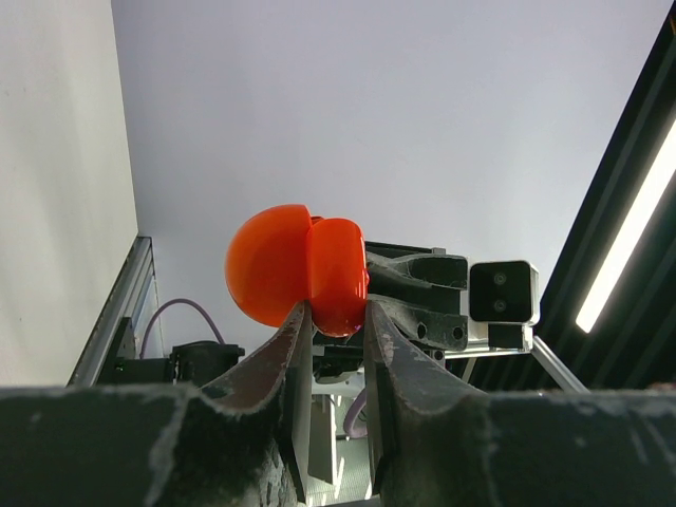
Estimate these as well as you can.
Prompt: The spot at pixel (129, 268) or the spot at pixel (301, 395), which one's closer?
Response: The spot at pixel (301, 395)

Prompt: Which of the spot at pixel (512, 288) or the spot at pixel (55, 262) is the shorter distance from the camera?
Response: The spot at pixel (512, 288)

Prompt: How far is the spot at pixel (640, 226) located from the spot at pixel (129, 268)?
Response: 82.6 inches

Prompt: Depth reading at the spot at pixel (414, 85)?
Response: 28.0 inches

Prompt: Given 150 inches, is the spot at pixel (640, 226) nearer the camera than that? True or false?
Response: True

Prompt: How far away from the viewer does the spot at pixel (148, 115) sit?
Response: 25.1 inches

